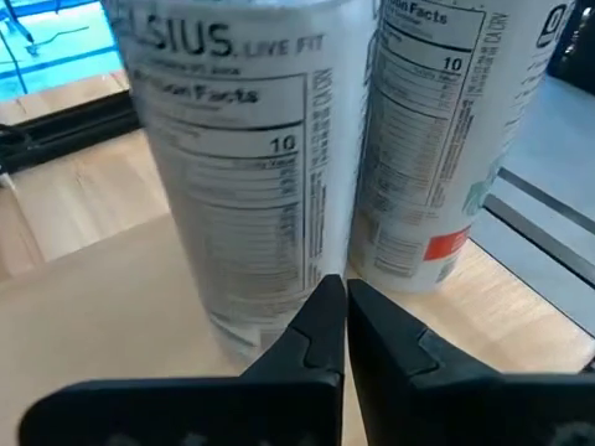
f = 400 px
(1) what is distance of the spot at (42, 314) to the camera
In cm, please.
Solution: Approximately 19.6 cm.
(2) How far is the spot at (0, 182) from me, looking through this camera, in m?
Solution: 0.478 m.
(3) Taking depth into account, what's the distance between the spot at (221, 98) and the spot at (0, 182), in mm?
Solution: Close to 516 mm.
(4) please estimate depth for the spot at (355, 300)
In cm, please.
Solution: About 8.7 cm from the camera.
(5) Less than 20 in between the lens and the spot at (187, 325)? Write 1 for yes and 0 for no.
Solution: 1
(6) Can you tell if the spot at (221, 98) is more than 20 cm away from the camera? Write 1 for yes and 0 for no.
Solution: 0
